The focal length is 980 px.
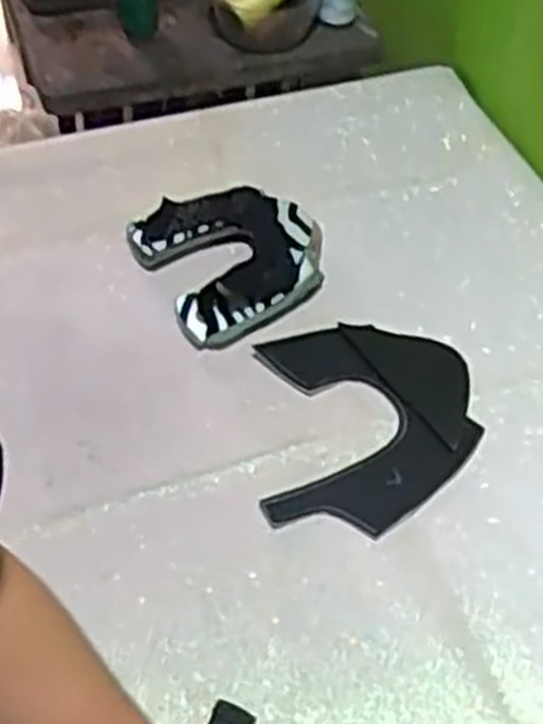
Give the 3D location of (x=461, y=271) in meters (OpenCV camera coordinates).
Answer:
(0.166, -0.079, 0.863)

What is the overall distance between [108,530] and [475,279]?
0.392 metres

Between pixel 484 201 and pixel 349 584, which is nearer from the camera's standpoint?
pixel 349 584

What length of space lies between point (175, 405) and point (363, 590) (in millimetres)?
204

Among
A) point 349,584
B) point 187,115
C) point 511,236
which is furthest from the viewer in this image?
point 187,115

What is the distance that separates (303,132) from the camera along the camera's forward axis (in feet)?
3.218

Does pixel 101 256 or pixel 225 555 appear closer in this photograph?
pixel 225 555

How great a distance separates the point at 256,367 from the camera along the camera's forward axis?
2.532 feet

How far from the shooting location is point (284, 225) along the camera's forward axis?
844mm

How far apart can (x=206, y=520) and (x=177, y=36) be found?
24.72 inches

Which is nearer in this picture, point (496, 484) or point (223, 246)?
point (496, 484)

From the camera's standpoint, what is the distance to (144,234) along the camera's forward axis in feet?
2.758

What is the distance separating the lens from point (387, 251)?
2.871 ft

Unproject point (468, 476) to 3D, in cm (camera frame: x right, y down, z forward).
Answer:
(14.2, 8.3, 71.0)

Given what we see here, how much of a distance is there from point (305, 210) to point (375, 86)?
0.242 metres

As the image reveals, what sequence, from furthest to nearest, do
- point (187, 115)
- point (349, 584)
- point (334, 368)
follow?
point (187, 115)
point (334, 368)
point (349, 584)

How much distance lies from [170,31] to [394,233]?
1.273 feet

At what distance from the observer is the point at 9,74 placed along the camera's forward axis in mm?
2356

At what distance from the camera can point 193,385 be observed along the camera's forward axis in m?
0.756

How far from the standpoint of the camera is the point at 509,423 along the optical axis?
0.743m

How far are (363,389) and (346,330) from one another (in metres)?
0.056

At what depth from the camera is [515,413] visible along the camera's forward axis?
2.461 feet

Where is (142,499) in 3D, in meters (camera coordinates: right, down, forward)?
(-0.090, 0.096, 0.686)
